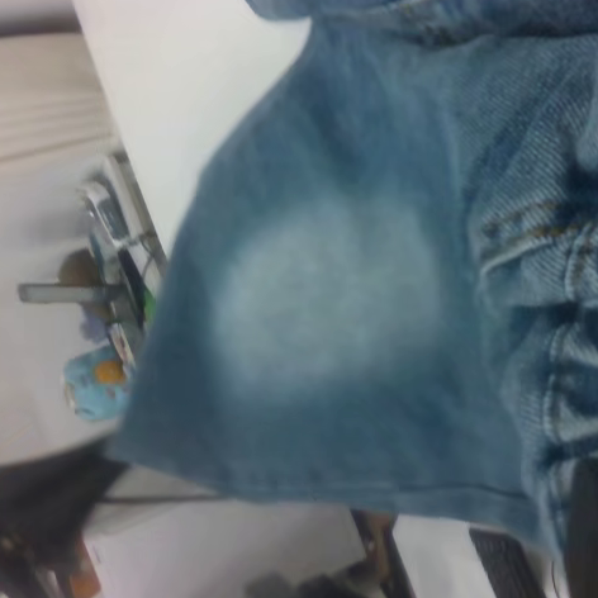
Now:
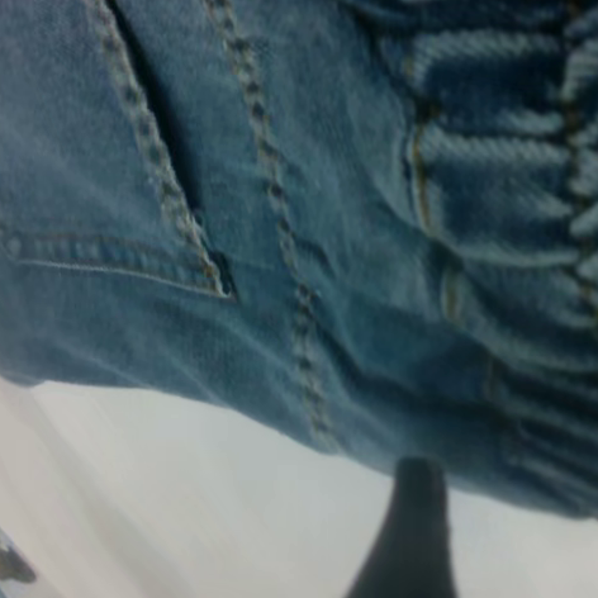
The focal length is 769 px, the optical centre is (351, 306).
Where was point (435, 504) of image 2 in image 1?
on the gripper
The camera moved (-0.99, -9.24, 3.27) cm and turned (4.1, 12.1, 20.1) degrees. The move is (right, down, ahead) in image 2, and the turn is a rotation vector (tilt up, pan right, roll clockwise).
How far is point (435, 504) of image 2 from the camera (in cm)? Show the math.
In image 1: it moves with the camera, so can't triangulate
Estimated depth ≈ 10.9 cm
